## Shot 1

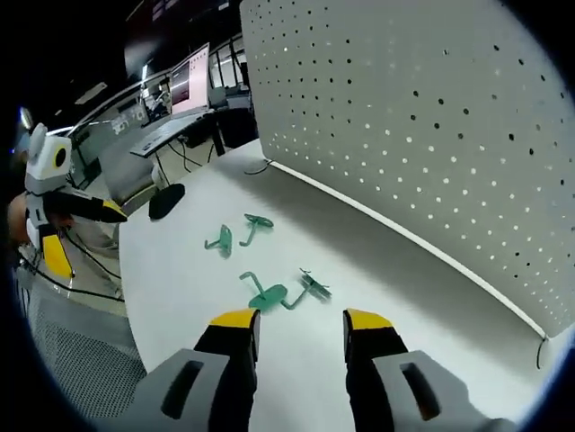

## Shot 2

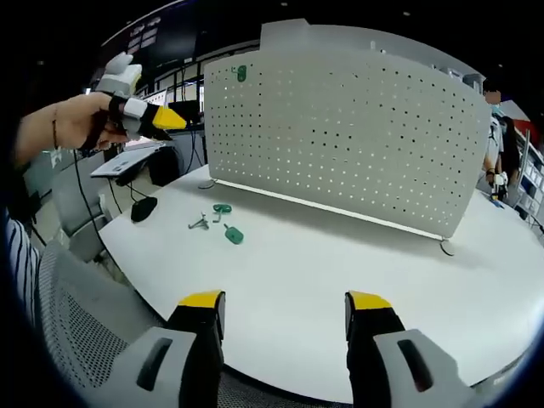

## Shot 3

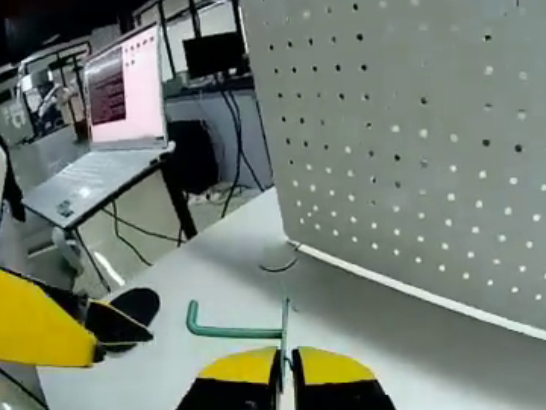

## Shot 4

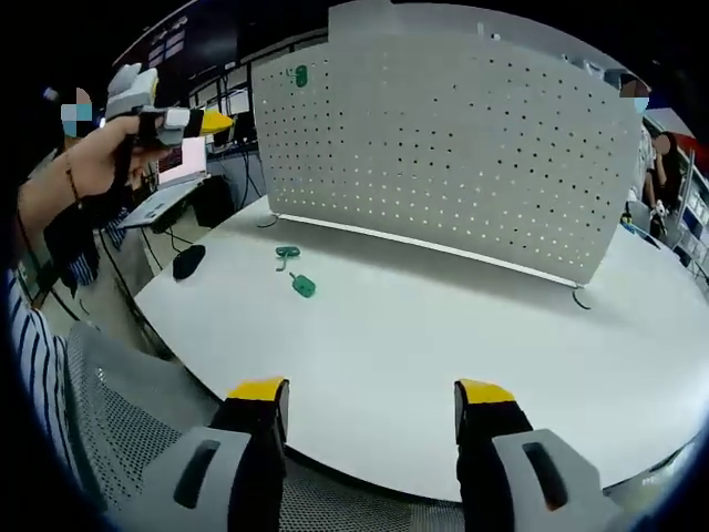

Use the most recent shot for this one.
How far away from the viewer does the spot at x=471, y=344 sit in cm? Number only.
25.8
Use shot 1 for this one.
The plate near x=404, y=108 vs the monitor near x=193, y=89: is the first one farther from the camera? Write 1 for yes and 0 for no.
0
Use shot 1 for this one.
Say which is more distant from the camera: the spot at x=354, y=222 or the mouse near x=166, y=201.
mouse near x=166, y=201
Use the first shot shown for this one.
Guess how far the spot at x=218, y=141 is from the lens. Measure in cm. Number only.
70.7
